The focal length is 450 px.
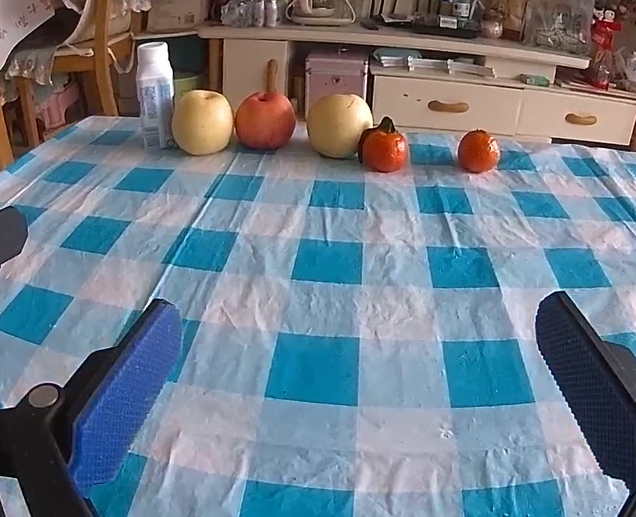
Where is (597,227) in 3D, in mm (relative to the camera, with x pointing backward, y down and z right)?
(-396, -22, 290)

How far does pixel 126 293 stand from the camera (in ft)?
1.059

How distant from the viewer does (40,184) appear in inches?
17.81

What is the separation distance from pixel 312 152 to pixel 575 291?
1.134 feet

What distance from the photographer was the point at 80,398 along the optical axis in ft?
0.252

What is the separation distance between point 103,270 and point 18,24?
1.379 metres

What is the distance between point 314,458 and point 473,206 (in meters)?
0.309

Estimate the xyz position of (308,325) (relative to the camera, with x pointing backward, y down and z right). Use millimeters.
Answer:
(-306, 46, -7)

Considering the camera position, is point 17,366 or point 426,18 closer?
point 17,366

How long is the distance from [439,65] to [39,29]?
1.541m

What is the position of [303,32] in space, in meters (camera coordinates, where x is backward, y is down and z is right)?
(-1.361, -0.757, -0.059)

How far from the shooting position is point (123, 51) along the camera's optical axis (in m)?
1.457

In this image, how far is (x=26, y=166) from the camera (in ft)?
1.591

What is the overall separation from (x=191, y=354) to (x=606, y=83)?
1717mm

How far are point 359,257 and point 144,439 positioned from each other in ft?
0.734

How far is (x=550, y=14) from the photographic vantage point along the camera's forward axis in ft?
4.115

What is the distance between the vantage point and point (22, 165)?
0.486 m

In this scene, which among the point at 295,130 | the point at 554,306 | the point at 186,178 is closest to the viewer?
the point at 554,306

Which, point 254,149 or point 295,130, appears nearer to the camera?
point 254,149

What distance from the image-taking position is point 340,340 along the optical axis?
0.295 meters

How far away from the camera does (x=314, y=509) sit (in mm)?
199

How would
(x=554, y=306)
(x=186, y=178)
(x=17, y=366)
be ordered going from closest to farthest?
(x=554, y=306)
(x=17, y=366)
(x=186, y=178)

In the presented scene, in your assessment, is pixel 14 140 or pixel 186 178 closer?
pixel 186 178
